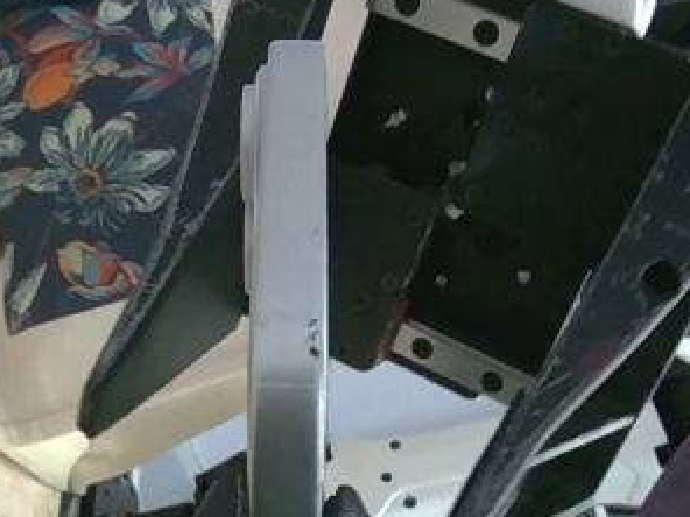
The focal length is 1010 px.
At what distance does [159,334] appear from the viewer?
0.706 ft

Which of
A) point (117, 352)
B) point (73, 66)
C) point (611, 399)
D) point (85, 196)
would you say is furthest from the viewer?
point (73, 66)

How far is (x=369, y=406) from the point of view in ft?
3.02

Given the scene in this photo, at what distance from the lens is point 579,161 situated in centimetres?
23.3

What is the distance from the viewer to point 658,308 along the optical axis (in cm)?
20.7

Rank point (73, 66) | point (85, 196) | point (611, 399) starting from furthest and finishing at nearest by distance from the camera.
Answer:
point (73, 66)
point (85, 196)
point (611, 399)

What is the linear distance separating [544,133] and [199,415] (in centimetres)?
35.5

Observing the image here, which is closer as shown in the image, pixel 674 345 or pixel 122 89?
pixel 674 345

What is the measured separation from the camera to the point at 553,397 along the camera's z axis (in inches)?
7.81

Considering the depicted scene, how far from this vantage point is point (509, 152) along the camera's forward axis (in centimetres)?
23.7

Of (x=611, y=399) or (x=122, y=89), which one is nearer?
(x=611, y=399)

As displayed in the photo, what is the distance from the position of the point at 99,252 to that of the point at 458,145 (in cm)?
28.8

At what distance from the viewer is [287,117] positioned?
0.13 metres

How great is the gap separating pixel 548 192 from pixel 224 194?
7.4 cm

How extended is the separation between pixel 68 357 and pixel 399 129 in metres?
0.29

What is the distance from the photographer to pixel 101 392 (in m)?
0.20

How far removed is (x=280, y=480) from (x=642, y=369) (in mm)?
141

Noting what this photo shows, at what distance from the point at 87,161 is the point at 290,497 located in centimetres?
43.0

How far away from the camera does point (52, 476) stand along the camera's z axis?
1.790 ft

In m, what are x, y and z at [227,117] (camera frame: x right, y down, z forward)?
(-0.027, -0.031, 0.229)

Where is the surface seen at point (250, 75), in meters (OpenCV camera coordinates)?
(-0.022, -0.040, 0.231)

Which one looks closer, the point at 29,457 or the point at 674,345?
the point at 674,345

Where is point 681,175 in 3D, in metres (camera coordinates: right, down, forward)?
(0.067, -0.016, 0.211)
